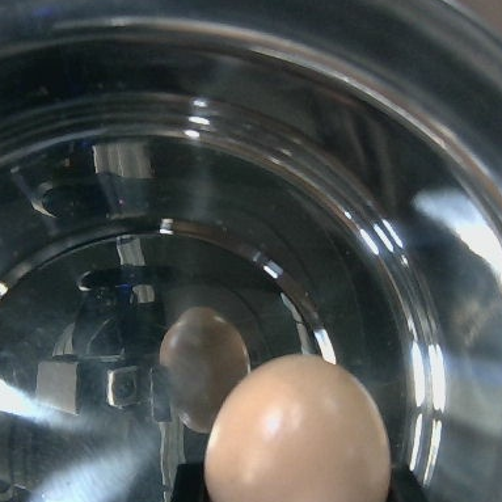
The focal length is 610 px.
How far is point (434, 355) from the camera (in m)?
0.191
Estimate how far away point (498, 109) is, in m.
0.136
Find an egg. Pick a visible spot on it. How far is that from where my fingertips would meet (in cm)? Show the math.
Where the fingertips would meet: at (291, 500), depth ≈ 16.0 cm
Egg: at (298, 450), depth ≈ 12.6 cm
Ahead = object depth - fingertip depth = 12.6 - 16.0 = -3.4 cm
Right of the fingertips ≈ -0.1 cm
Down from the fingertips ≈ -2.3 cm
Distance = sqrt(ahead^2 + right^2 + down^2) = sqrt((-3.4)^2 + (-0.1)^2 + (-2.3)^2) = 4.1 cm
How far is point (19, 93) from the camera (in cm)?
14.8
